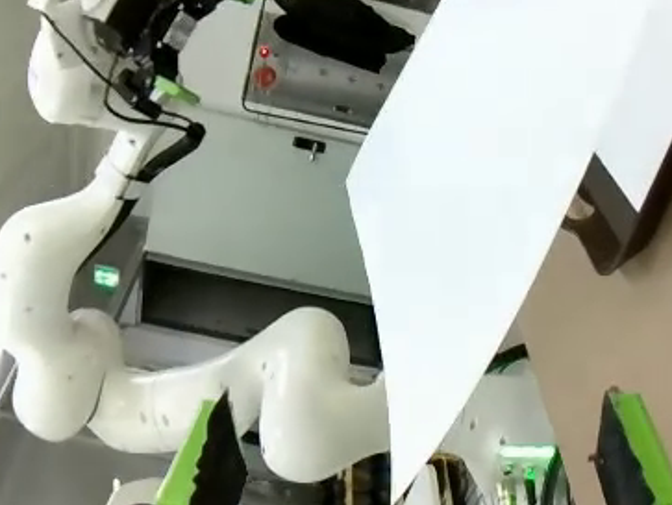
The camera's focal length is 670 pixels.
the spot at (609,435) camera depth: 12.0 cm
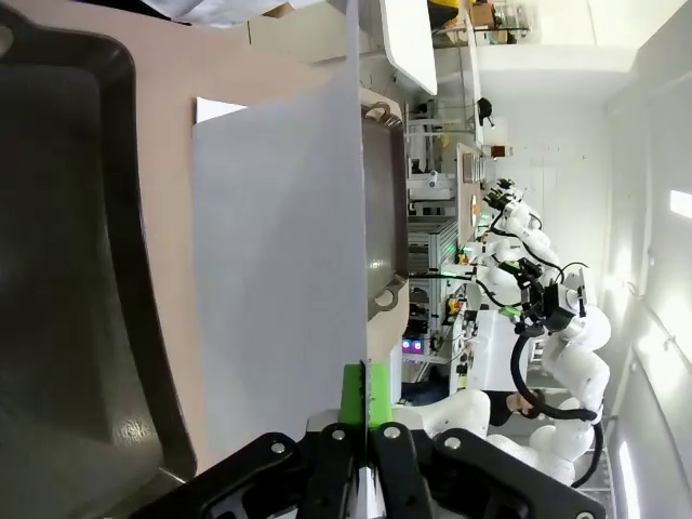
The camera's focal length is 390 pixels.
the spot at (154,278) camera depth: 31.2 cm
